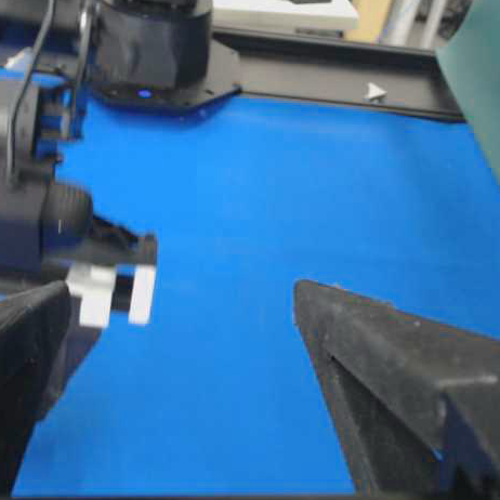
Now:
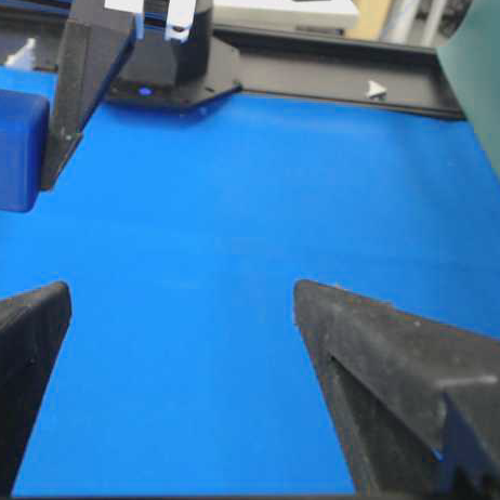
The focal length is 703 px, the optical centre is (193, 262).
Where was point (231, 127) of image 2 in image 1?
[230, 128]
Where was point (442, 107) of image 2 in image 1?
[441, 109]
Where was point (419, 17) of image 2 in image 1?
[418, 19]
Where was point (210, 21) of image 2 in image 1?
[210, 23]
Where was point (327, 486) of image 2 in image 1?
[325, 486]
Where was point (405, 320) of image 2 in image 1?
on the gripper
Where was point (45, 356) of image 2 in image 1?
on the gripper
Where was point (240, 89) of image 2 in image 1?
[240, 91]
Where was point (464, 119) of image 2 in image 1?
[464, 121]
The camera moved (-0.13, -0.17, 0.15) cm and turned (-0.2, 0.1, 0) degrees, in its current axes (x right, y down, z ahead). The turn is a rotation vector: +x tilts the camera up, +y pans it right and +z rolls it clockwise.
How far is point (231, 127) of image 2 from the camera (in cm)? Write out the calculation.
Match in image 1: (230, 128)
Lens distortion: small
Corrected for the turn = (230, 128) rotated by (0.2, -0.1, 0) degrees = (229, 125)
Shift in x = 229 − 231 = -2 px, too small to triangulate
Estimated depth ≈ 71.6 cm
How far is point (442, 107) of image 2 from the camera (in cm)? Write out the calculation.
Match in image 1: (441, 109)
Lens distortion: small
Corrected for the turn = (441, 109) rotated by (0.2, -0.1, 0) degrees = (440, 107)
Shift in x = 440 − 442 = -2 px, too small to triangulate
Estimated depth ≈ 79.2 cm
